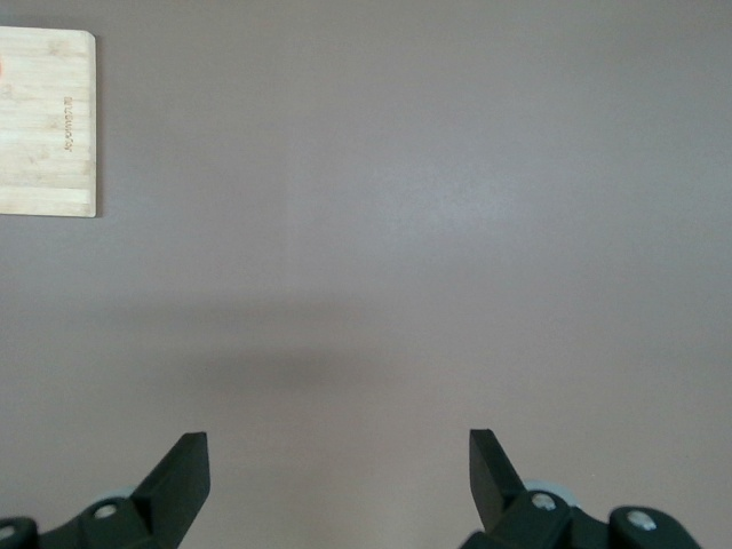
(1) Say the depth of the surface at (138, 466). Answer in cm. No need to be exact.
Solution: 62
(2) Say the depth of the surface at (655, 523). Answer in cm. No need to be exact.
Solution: 9
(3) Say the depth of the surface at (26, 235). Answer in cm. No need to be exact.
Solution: 60
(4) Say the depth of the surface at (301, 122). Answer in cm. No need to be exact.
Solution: 59
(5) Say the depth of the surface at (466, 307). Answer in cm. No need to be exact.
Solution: 60
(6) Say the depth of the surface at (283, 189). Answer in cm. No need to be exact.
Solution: 59
